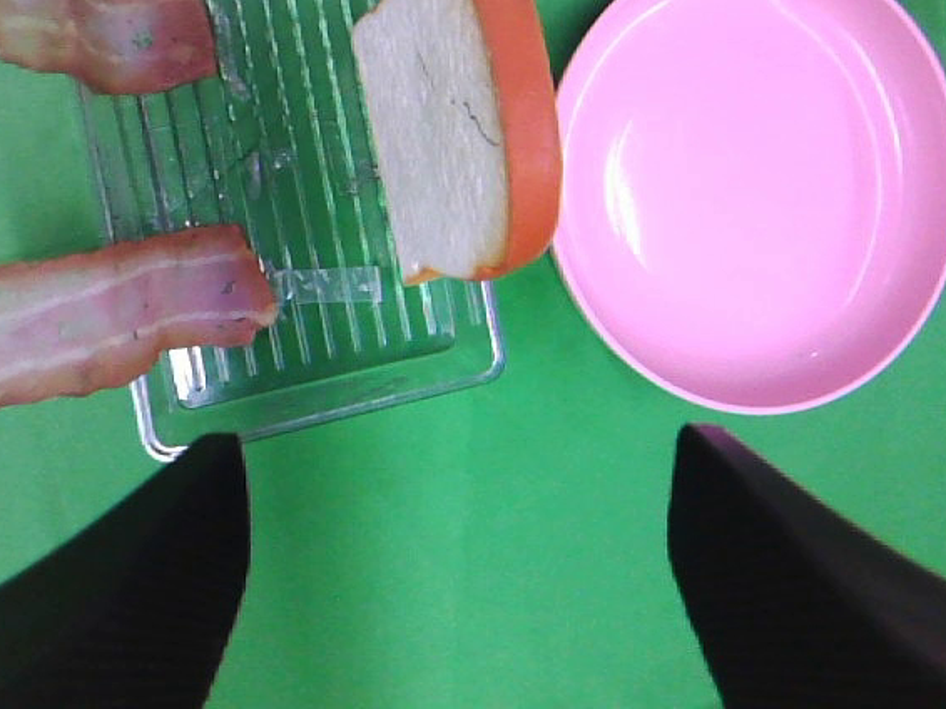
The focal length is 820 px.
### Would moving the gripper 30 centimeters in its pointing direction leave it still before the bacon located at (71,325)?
No.

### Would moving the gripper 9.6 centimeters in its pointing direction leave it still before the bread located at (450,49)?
Yes.

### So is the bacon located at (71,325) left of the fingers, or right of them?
Left.

